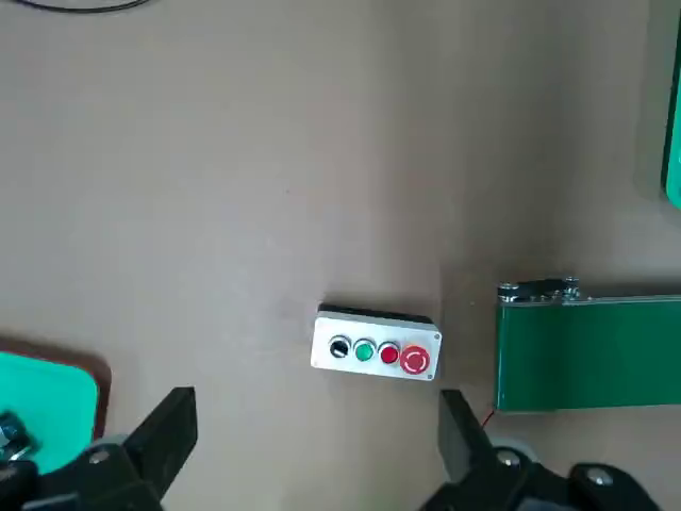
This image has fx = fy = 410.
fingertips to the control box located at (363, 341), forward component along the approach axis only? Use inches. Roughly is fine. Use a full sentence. Measured along the approach axis, the fingertips are short of the control box located at (363, 341) by 15 in.
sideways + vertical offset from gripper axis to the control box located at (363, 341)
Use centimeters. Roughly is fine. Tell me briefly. You'd move 3 cm right and 10 cm down.
